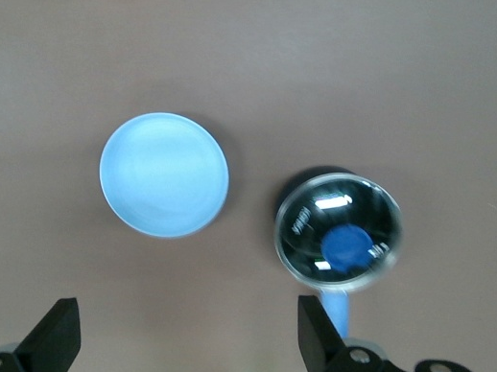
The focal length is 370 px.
1. sideways offset the blue plate @ <165, 174> vs gripper
I need it in cm. No need to be exact.
Laterally, the blue plate @ <165, 174> lies away from the gripper tips by 6 centimetres left.
2. How far forward until the jaws are level with the blue plate @ <165, 174>, in cm? No need to be exact.
Ignoring sideways offset, the blue plate @ <165, 174> is ahead of the fingertips along the gripper's pointing direction by 43 centimetres.
